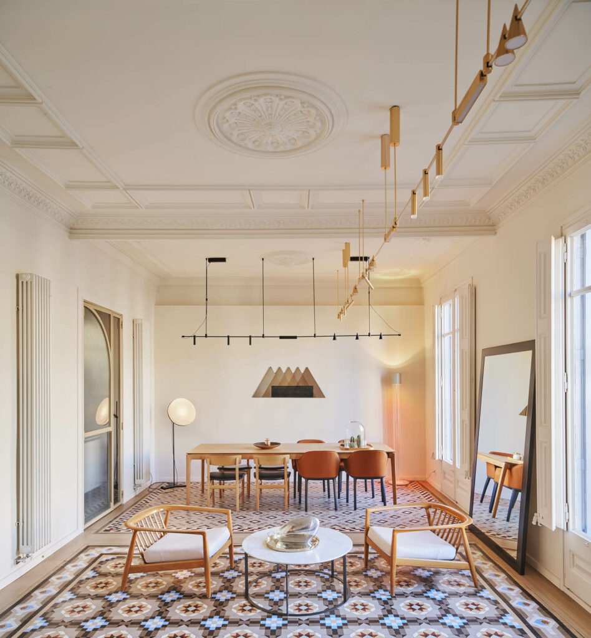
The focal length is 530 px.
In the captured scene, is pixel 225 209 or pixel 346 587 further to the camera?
pixel 225 209

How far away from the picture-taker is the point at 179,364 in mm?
9781

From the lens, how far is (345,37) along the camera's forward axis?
284 cm

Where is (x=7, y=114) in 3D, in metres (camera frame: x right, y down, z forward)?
(-2.01, -1.43, 3.69)

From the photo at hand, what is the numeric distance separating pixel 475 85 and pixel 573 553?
394cm

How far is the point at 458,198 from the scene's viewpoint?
563cm

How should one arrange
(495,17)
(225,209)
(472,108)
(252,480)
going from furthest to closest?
(252,480), (225,209), (472,108), (495,17)

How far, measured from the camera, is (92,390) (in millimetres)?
6809

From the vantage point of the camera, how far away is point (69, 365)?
5.99 metres

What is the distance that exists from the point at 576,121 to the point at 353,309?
648 cm

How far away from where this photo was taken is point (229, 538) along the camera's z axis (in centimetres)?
499

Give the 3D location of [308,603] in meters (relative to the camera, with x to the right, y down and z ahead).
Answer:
(0.10, 2.28, 4.23)

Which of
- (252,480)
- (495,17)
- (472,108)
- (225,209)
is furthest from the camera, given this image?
(252,480)

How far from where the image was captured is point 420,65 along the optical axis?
3109mm

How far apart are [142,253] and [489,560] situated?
602 centimetres

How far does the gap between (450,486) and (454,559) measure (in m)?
3.26

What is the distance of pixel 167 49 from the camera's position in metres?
2.94

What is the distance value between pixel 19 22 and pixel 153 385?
300 inches

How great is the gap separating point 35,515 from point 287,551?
2.43m

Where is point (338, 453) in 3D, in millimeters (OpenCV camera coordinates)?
(611, 1921, 7559)

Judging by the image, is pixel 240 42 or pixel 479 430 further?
pixel 479 430

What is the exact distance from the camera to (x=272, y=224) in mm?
6109

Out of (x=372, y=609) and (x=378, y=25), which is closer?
(x=378, y=25)
